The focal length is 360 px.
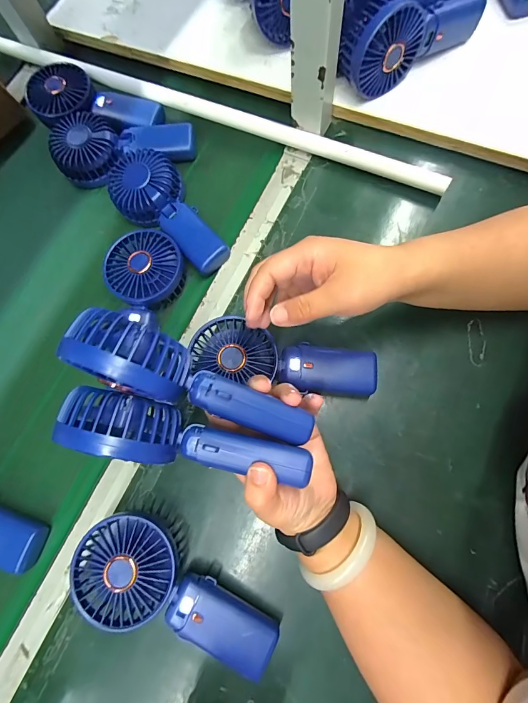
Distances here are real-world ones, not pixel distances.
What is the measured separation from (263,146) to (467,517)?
476 mm

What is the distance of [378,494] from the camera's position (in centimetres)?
34.6

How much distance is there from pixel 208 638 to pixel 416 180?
500mm

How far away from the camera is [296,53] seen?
349 mm

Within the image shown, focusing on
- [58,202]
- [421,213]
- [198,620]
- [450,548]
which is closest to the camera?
[198,620]

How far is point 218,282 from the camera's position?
1.361 feet

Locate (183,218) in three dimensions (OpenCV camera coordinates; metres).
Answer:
(-0.093, -0.156, 0.411)

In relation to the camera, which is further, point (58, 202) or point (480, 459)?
point (58, 202)

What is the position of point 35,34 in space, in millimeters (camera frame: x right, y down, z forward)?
(-319, -444, 488)

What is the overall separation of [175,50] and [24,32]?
222mm

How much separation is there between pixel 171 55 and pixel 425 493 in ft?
2.03

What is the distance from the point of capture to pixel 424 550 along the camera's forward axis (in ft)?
1.09

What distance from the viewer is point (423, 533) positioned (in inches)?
13.18

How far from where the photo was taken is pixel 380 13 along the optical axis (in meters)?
0.35

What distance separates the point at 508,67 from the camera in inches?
17.91

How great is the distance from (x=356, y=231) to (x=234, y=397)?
0.28m

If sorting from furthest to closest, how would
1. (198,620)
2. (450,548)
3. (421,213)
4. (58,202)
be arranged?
(58,202), (421,213), (450,548), (198,620)

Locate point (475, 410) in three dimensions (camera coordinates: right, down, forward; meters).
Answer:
(0.209, 0.058, 0.356)

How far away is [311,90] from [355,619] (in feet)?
1.62

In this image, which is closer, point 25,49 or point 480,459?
point 480,459

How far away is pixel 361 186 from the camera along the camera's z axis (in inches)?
17.02

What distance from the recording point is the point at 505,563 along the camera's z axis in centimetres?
32.1

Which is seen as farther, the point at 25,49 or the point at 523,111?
the point at 25,49
